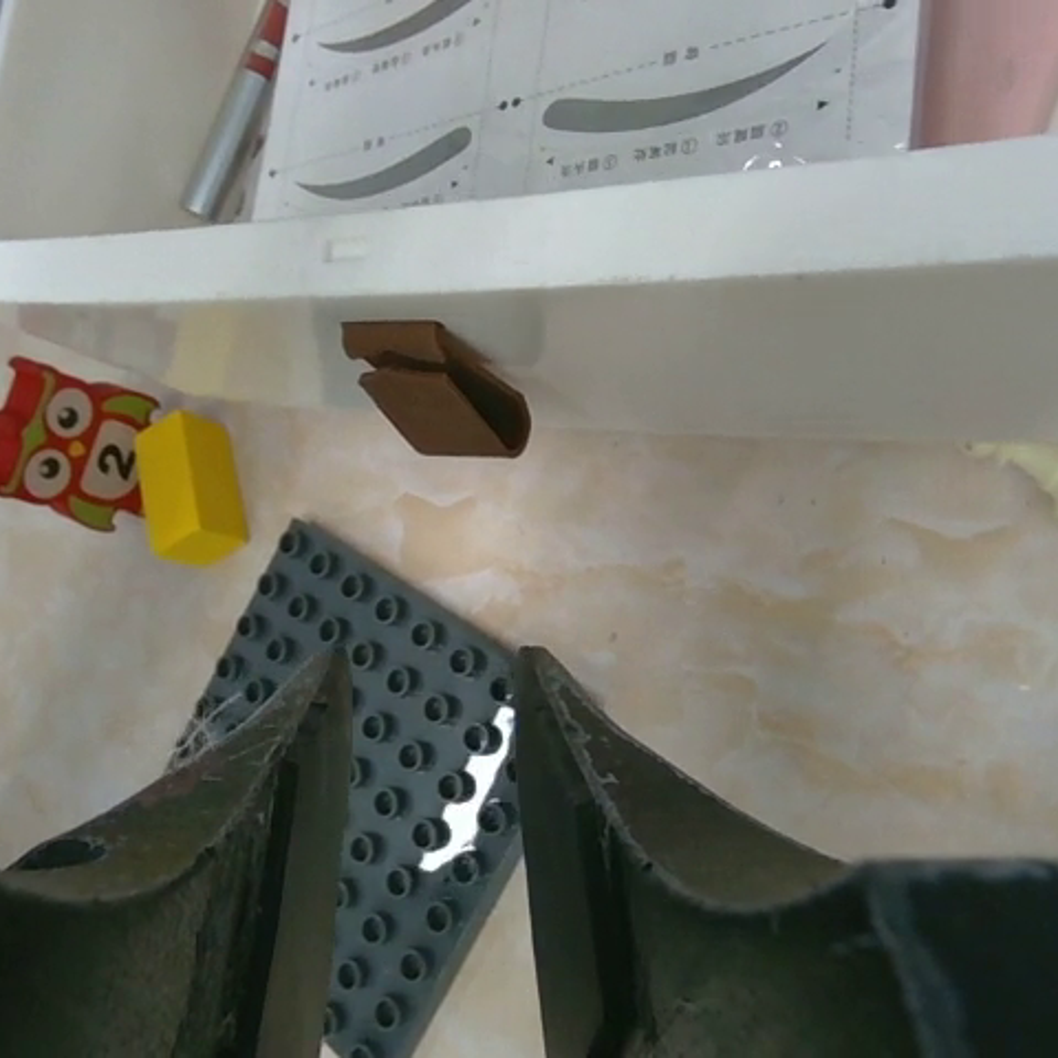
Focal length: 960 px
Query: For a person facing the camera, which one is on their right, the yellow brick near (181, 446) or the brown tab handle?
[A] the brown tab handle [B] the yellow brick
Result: [B]
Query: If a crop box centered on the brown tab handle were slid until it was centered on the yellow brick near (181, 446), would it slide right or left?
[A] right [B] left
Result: [B]
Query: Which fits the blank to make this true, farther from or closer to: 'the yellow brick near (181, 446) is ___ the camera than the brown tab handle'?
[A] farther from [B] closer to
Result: [A]
